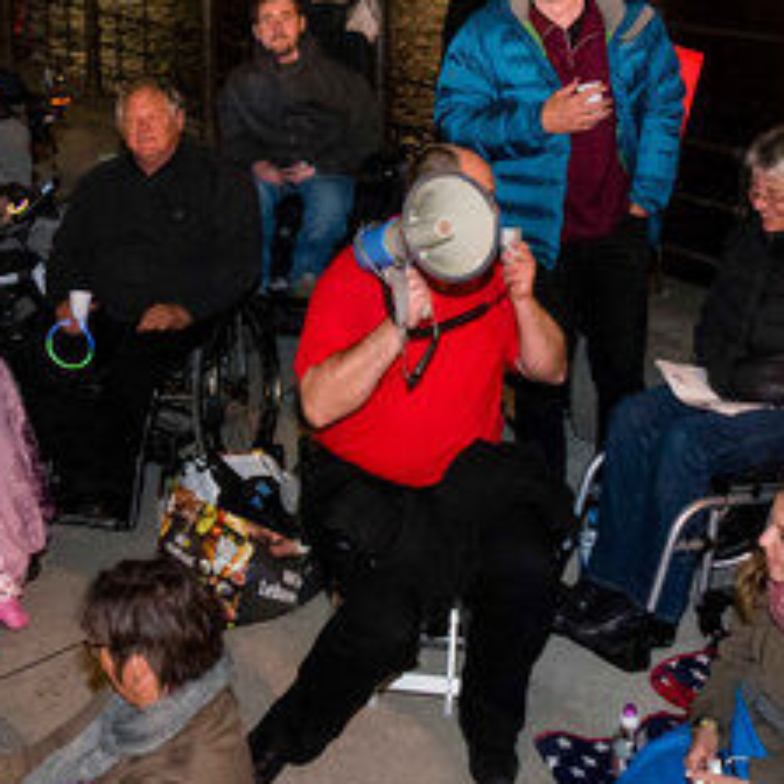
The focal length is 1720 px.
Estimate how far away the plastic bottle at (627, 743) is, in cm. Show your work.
Endpoints: (630, 702), (615, 775)
Physical size ≈ 19.6 cm
Size in pixels = √((630 - 615)² + (775 - 702)²) = 75 px
Distance = focal length × physical size / size in pixels = 1720 × 19.6 / 75 = 449.5 cm
